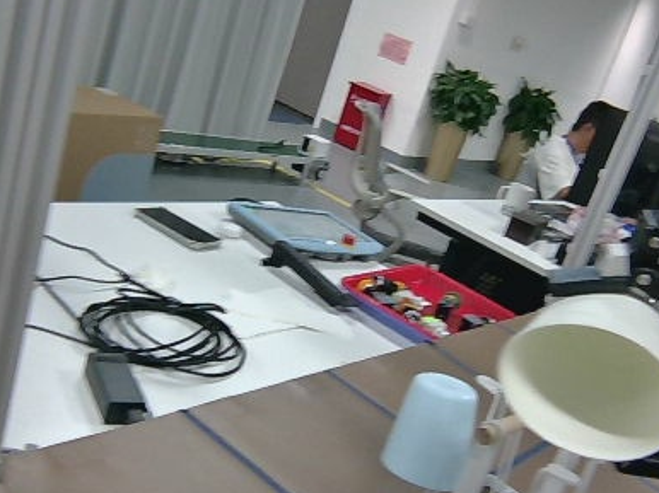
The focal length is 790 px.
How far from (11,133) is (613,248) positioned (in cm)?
36.7

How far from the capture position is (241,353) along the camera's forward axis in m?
1.124

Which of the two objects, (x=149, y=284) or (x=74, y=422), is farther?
(x=149, y=284)

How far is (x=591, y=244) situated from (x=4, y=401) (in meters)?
1.145

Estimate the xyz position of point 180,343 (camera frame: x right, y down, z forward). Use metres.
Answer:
(-0.202, 0.132, 1.078)

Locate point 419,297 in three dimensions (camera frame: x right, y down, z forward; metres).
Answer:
(0.168, 0.096, 1.481)

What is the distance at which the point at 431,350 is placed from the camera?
116.3 cm

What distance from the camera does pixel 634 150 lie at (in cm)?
140.2

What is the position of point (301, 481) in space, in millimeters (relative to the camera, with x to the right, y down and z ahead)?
(-27, 228, 765)

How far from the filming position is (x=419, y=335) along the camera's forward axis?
4.379 feet

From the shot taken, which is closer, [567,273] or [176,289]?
[567,273]

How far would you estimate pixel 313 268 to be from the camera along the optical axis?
1.447 metres

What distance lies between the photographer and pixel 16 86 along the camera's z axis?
0.490m

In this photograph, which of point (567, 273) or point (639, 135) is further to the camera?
point (639, 135)

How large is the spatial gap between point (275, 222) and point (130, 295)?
1.699 feet

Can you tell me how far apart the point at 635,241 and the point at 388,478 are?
482mm

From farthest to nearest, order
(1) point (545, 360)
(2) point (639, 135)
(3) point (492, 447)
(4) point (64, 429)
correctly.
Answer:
(2) point (639, 135), (4) point (64, 429), (3) point (492, 447), (1) point (545, 360)

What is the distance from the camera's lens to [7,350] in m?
0.577

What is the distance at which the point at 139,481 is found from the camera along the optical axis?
2.259ft

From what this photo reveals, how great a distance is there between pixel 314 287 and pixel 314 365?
26.8 cm

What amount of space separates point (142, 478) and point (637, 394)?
0.454 m

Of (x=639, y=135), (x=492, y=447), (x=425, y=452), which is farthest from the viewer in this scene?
(x=639, y=135)

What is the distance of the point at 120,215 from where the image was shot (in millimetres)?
1476
